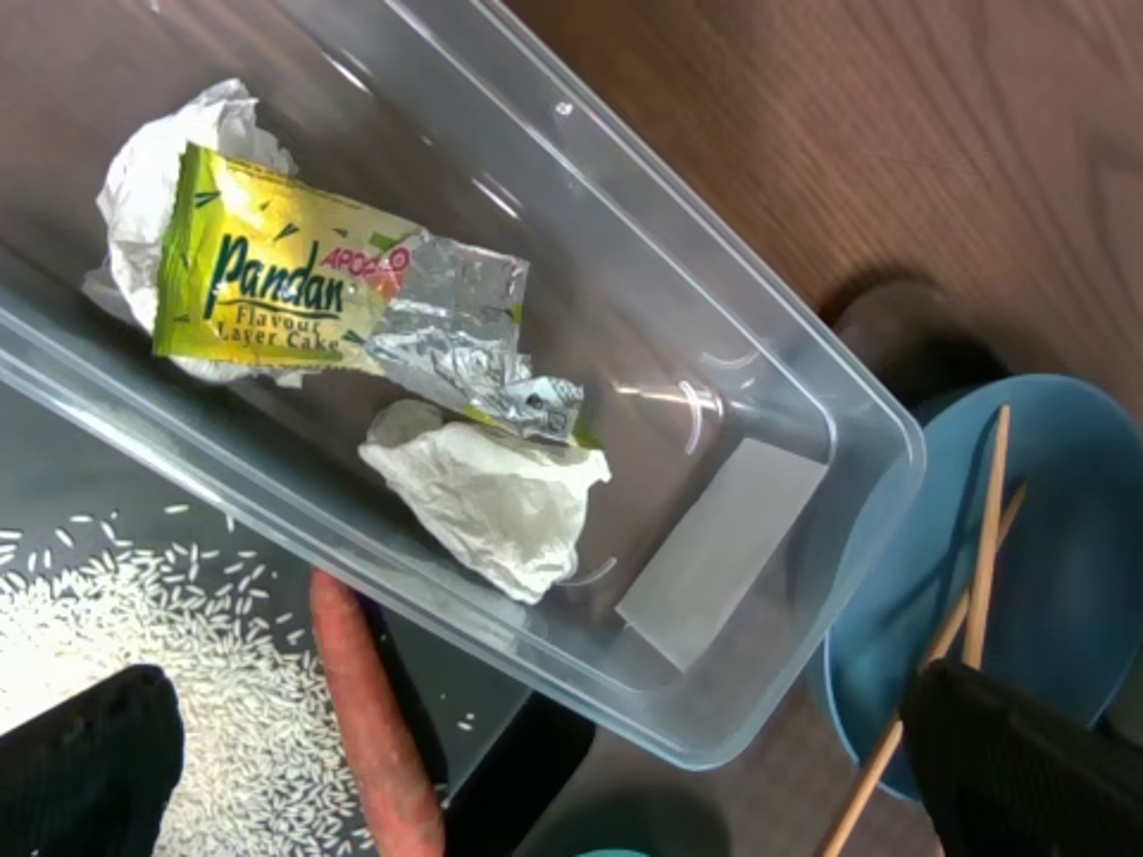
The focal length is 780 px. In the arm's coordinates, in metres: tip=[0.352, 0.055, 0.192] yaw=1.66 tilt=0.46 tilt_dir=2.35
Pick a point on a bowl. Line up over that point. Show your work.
Bowl: pixel (1084, 548)
Spot straight below the gripper: (337, 437)
Error right in the picture ≈ 0.366 m
Error up in the picture ≈ -0.073 m
Picture right, in the arm's axes = (cos(yaw), sin(yaw)) = (cos(1.66), sin(1.66)) = (-0.089, 0.996)
Picture up, in the arm's axes = (-sin(yaw), cos(yaw)) = (-0.996, -0.089)
Move = error right × picture right + error up × picture up = 0.366 × (-0.089, 0.996) + (-0.073) × (-0.996, -0.089) = (0.040, 0.371) m
Goal = tip + move = (0.352, 0.055) + (0.040, 0.371) = (0.392, 0.426) m
Distance to move = √(0.040² + 0.371²) = 0.373 m
Lined up before moving (within 0.02 m)? 0.373 ≥ 0.02, so no
